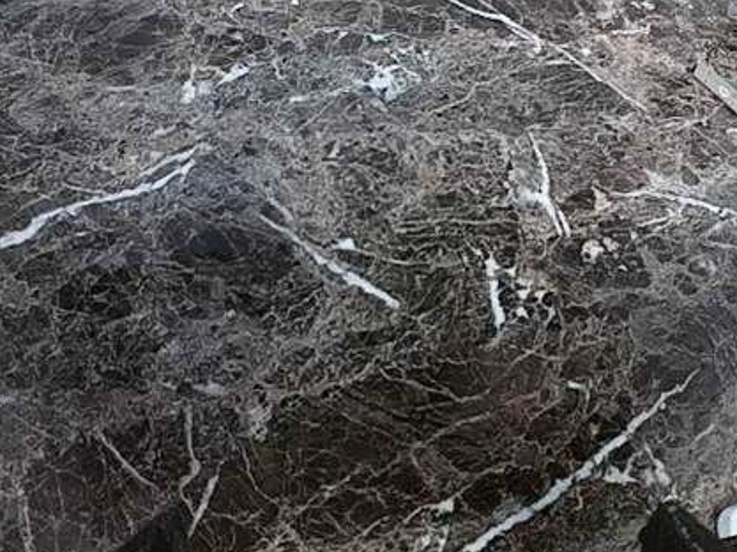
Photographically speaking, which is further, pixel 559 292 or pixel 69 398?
pixel 559 292

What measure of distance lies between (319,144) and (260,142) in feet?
0.11

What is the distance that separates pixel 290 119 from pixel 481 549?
9.76 inches

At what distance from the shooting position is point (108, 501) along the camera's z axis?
24.7 cm

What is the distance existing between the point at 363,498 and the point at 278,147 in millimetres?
187

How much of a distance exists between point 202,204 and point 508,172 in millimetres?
175

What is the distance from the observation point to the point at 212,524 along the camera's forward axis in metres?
0.25

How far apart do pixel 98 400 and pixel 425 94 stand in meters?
0.25

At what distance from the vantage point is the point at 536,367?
0.31 metres

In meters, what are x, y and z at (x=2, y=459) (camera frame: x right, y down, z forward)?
(-0.172, 0.088, 0.242)

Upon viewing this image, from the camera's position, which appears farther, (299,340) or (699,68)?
(699,68)

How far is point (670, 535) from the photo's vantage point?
83 mm

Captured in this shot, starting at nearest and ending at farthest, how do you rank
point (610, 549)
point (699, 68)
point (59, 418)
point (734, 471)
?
point (59, 418) → point (610, 549) → point (734, 471) → point (699, 68)

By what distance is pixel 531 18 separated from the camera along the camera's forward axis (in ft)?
1.31

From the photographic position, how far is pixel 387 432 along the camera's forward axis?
282mm

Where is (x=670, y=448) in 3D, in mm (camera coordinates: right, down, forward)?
(167, 100, 302)

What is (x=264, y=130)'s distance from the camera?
326 mm

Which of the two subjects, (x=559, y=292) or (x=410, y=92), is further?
(x=410, y=92)

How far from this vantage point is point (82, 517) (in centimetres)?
24.2

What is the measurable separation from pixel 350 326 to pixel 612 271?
0.16 m

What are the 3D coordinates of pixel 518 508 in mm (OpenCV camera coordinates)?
(72, 116, 278)

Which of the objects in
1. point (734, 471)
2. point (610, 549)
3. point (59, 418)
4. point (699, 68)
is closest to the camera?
point (59, 418)

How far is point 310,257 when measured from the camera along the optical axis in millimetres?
306
